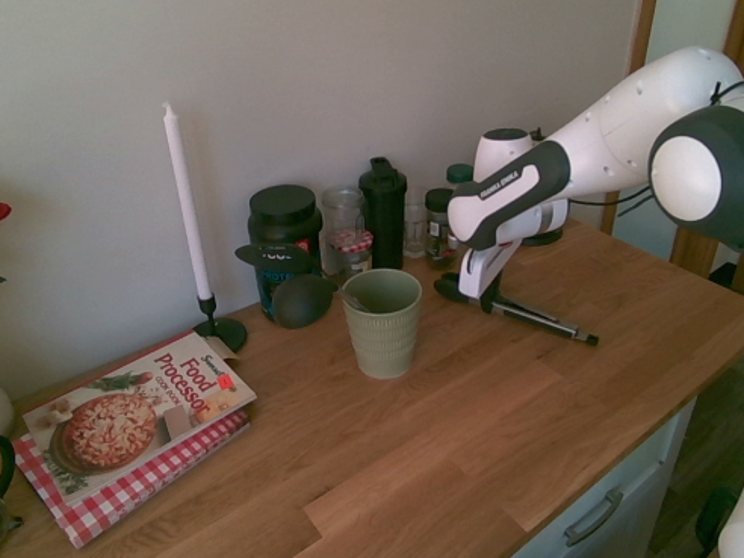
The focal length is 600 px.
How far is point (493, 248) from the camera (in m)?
0.967
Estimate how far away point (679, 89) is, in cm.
53.4
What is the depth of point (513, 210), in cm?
74.1
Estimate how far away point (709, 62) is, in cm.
53.4
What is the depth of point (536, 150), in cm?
68.7
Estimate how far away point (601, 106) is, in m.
0.634
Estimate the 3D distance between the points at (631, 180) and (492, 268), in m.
0.374
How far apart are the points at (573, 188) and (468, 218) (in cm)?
17.5
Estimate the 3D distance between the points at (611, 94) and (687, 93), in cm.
9.7
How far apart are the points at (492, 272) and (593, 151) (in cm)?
38.6
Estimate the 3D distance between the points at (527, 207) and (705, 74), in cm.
25.2
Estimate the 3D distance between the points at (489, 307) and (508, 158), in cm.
30.9
